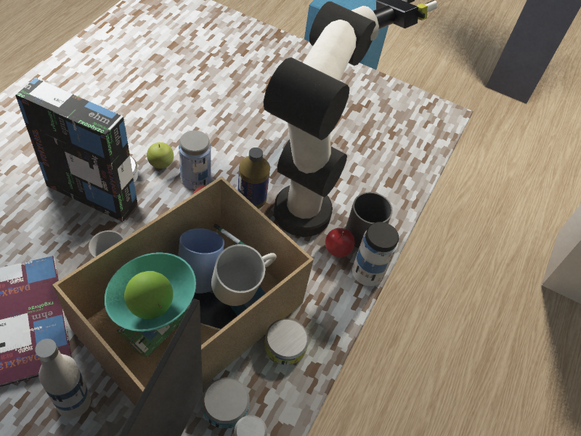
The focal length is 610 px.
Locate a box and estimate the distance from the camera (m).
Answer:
[80, 148], 1.190 m

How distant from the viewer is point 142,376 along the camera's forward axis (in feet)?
3.725

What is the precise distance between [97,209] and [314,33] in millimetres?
608

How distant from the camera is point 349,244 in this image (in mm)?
1303

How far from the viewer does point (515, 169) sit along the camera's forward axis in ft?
8.591

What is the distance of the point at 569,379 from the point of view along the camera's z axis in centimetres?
206.2

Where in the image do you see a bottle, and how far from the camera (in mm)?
[254,177], 1306 mm

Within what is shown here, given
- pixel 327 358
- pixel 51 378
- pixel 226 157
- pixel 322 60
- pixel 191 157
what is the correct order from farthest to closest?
1. pixel 226 157
2. pixel 191 157
3. pixel 327 358
4. pixel 322 60
5. pixel 51 378

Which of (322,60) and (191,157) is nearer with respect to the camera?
(322,60)

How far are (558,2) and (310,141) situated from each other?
190.3 centimetres

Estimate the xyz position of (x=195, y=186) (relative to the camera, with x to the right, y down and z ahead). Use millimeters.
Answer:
(-217, -72, 1394)

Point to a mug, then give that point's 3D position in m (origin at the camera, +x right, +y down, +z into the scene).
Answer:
(368,211), at (0.177, -0.014, 1.384)

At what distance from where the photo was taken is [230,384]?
1.111m

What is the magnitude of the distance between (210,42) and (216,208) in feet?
2.156

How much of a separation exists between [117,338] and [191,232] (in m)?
0.249

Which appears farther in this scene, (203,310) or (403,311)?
(403,311)

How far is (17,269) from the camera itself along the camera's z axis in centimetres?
123.0

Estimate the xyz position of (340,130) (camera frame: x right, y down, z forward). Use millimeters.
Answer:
(129, -226, 1574)

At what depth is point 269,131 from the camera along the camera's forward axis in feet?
5.071

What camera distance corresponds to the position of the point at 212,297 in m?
1.238
